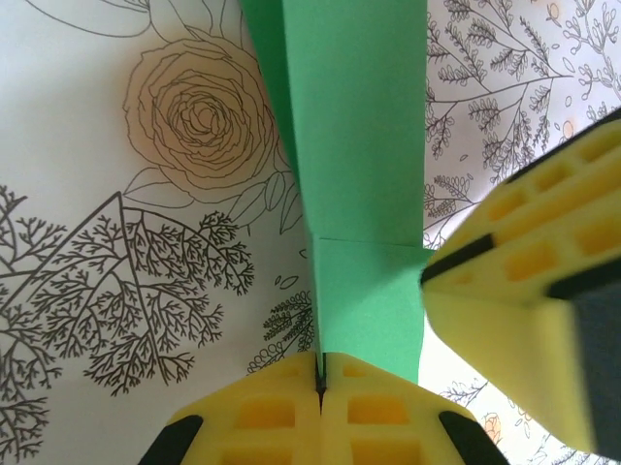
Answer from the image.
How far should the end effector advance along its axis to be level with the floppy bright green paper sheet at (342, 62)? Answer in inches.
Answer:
2.0 inches from the fingertips.
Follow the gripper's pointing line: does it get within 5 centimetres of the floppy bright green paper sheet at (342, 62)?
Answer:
No
